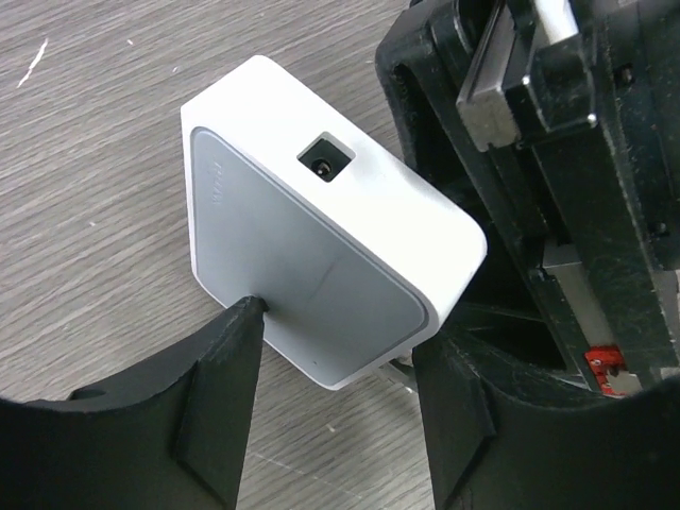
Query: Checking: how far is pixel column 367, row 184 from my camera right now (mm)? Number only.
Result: 91
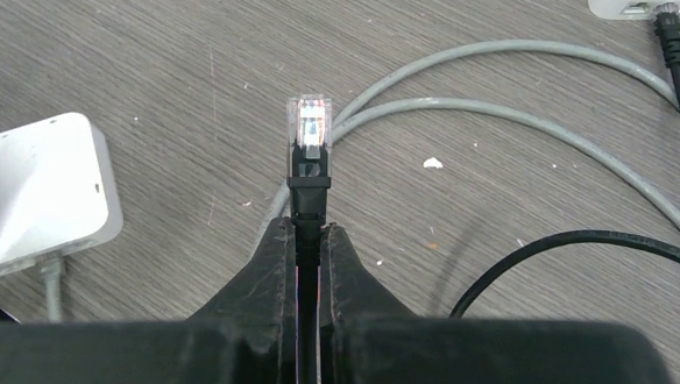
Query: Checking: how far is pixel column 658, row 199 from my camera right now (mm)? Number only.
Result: 276
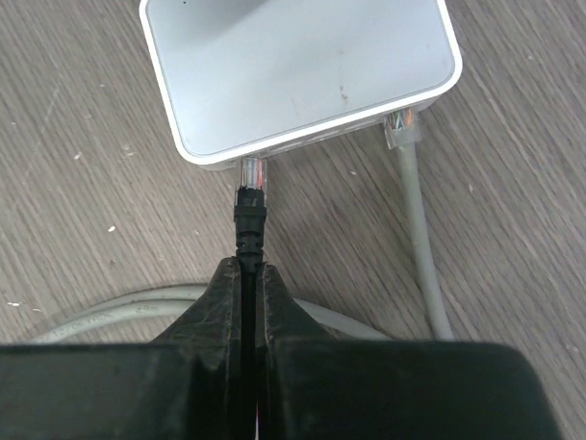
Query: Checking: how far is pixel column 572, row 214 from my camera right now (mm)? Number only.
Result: 167
